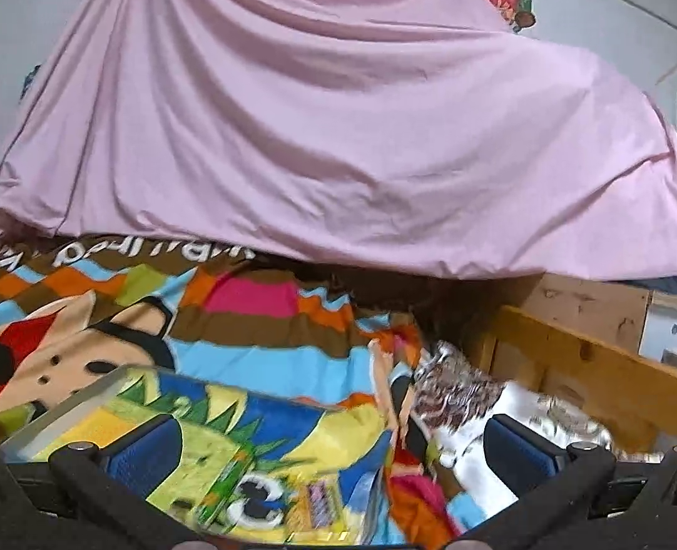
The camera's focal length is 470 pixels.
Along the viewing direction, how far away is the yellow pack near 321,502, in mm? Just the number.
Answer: 386
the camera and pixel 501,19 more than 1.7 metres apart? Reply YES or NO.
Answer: NO
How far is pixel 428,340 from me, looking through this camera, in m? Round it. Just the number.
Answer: 0.89
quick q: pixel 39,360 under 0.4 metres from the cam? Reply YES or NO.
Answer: NO
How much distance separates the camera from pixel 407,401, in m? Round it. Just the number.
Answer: 0.57
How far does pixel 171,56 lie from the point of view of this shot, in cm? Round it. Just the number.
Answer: 96
